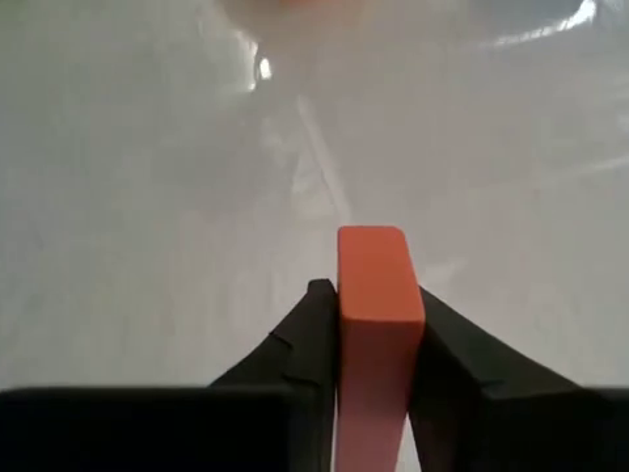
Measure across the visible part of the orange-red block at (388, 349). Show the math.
Real size: about 1.4 cm
Edges: (341, 349), (417, 350)
Size in pixels = sqrt((417 - 341)^2 + (350 - 349)^2) = 76 px
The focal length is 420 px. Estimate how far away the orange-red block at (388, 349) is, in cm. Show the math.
Depth = focal length * real size / size in pixels = 420 * 1.4 / 76 = 7.7 cm
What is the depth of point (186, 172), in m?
0.274
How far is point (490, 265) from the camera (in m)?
0.257
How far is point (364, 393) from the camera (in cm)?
8.3
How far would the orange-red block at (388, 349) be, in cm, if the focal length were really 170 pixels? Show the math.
Depth = focal length * real size / size in pixels = 170 * 1.4 / 76 = 3.1 cm
